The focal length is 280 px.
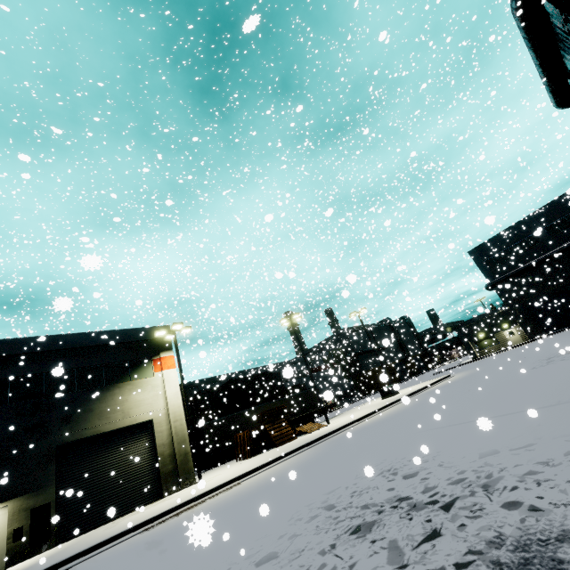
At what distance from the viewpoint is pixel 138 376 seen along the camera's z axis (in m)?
19.8

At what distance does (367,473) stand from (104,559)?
32.2ft

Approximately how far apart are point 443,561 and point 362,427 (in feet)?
48.0

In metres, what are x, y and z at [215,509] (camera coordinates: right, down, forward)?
(-2.46, 7.90, 10.02)

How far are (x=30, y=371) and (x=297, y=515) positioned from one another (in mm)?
18268

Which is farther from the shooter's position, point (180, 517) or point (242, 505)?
point (180, 517)

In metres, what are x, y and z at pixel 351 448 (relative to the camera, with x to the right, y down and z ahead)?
(2.76, 6.81, 11.88)

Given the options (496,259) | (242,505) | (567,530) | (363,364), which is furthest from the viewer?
(363,364)

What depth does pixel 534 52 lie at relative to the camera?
565 inches

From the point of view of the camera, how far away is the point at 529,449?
537 centimetres

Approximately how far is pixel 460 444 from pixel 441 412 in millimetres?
5922

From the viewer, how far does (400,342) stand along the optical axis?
256 feet

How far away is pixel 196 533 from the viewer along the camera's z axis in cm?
138

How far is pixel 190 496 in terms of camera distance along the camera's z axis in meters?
13.2

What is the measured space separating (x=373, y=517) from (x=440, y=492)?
4.05ft

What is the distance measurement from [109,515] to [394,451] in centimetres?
780

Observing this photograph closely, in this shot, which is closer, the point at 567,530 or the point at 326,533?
the point at 567,530

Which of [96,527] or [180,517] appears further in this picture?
[96,527]

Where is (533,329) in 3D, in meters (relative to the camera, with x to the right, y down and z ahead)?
(34.26, 6.07, 39.22)

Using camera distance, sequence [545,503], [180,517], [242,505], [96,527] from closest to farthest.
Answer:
[545,503]
[242,505]
[180,517]
[96,527]

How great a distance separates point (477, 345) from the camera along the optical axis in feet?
146

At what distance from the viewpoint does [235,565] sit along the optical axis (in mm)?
5125

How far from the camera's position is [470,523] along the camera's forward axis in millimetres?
3785
